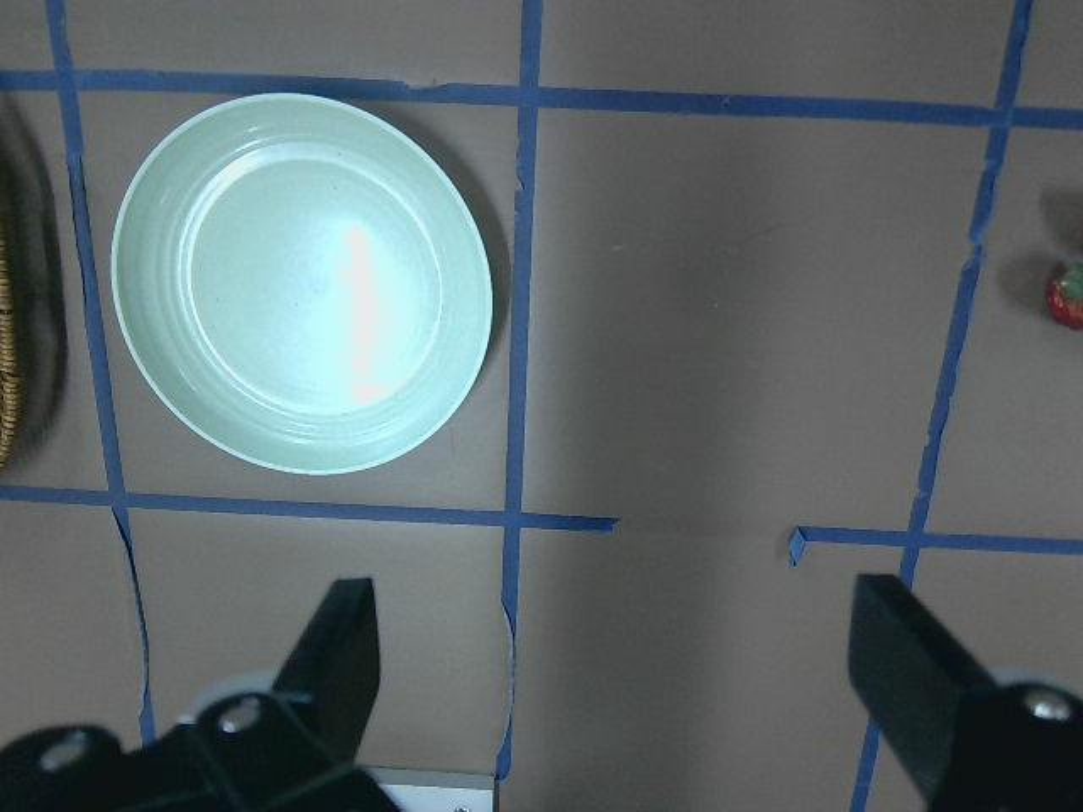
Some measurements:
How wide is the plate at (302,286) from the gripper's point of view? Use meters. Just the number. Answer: 0.195
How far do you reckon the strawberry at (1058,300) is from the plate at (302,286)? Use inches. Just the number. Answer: 15.5
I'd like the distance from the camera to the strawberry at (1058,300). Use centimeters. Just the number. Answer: 40.3
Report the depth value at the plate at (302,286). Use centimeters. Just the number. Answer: 42.3
